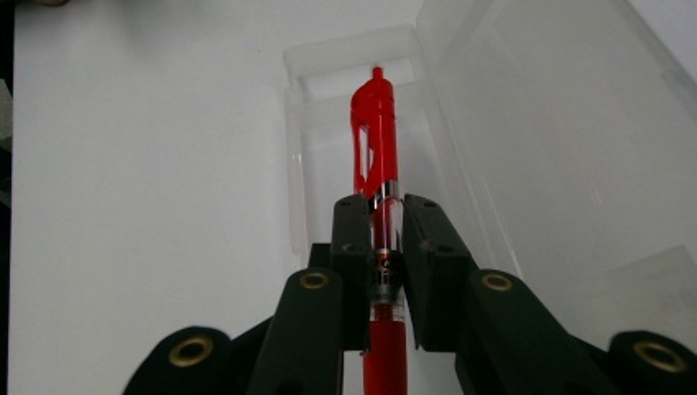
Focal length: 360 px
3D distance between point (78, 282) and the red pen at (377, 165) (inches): 6.3
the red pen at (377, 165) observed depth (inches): 3.9
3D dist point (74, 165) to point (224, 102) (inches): 3.6
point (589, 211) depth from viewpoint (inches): 5.9
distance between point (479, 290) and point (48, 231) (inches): 8.5
